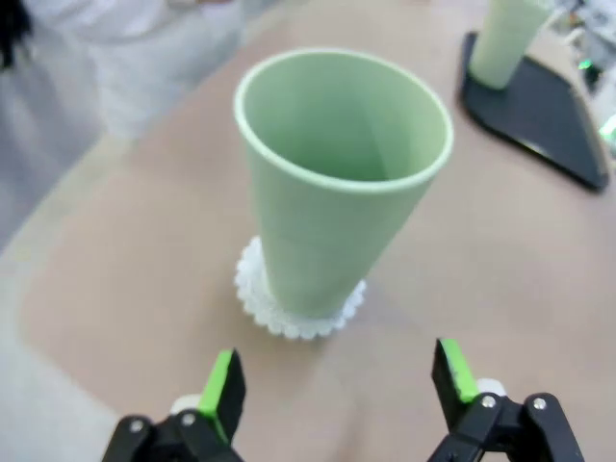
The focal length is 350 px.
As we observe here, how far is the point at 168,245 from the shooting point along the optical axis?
0.259 metres

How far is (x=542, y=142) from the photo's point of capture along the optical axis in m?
0.405

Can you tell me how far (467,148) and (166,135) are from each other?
335mm

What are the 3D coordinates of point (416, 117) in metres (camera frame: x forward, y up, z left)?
(0.148, 0.054, -0.049)

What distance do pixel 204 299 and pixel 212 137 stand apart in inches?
6.86

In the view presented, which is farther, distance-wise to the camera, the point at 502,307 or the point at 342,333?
the point at 502,307

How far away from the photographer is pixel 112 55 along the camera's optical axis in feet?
1.399

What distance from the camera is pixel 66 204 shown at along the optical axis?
1.179 meters

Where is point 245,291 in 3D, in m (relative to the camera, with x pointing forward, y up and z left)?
(0.246, -0.039, 0.046)

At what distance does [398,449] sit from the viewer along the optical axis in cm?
19.6

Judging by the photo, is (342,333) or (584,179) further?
(584,179)

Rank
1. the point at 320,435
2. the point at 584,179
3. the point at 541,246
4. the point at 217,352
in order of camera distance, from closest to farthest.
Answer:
the point at 320,435 → the point at 217,352 → the point at 541,246 → the point at 584,179

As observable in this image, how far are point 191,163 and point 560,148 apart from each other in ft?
1.617

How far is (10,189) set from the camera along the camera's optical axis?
1.051 metres

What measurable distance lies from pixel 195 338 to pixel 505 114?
48.6 centimetres

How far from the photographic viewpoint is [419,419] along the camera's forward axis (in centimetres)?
20.9

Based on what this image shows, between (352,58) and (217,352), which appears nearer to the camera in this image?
(352,58)

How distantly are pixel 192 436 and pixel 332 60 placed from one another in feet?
0.508

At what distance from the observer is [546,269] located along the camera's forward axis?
290mm

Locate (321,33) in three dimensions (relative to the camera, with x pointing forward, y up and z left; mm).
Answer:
(510, 336, -21)

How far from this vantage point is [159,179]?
29.5 centimetres

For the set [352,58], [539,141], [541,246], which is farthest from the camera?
[539,141]

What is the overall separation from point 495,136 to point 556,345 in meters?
0.274
